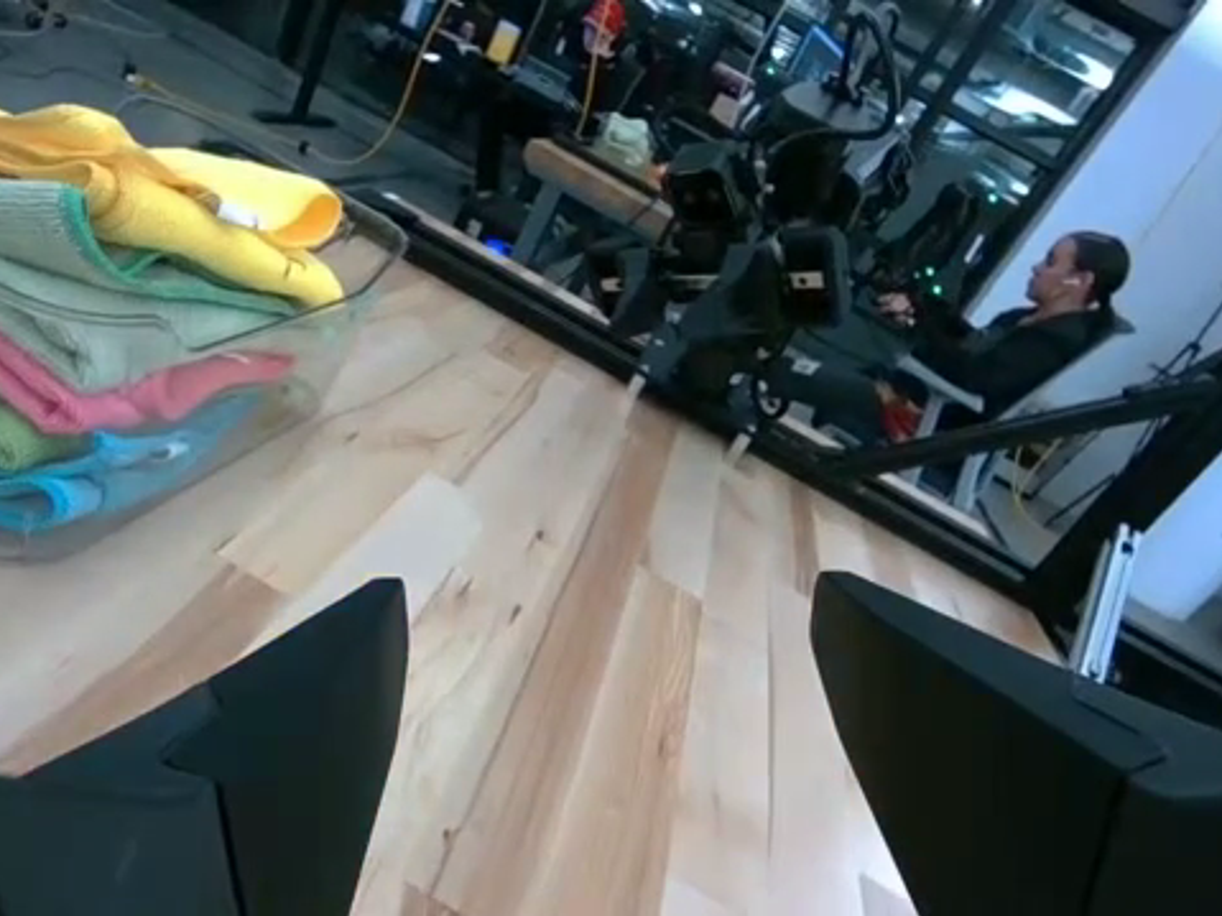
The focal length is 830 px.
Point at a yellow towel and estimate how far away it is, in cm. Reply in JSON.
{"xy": [161, 192], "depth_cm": 30.0}
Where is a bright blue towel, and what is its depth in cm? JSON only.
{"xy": [133, 468], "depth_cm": 31.0}
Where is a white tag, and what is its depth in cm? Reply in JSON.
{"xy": [230, 213], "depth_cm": 32.0}
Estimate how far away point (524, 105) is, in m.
3.426
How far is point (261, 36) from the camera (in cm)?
436.2
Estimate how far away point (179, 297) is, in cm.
32.2
